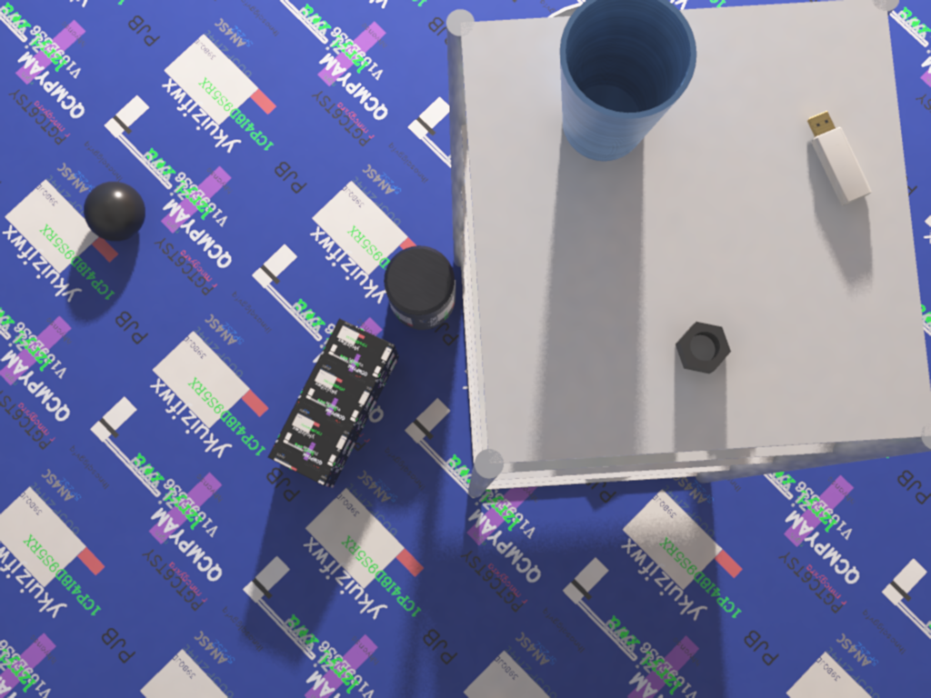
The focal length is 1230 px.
Input: What depth would a depth sensor at the camera report for the USB stick @ (838, 159)?
1: 2.57 m 2: 0.70 m 3: 1.34 m
Output: 2
Input: What's the camera depth reading for the box @ (335, 403)?
1: 1.27 m 2: 2.41 m
Output: 1
Input: What's the distance from my viewpoint to pixel (863, 558)?
1: 2.70 m 2: 1.35 m
Output: 2
Input: Based on this photo, what's the distance between the can @ (420, 287) and the ball @ (115, 211)?
1: 0.63 m 2: 0.35 m 3: 0.19 m 4: 1.13 m
Output: 2
Input: How much distance separates the camera from the ball @ (115, 211)?
1: 0.83 m 2: 1.33 m
Output: 2
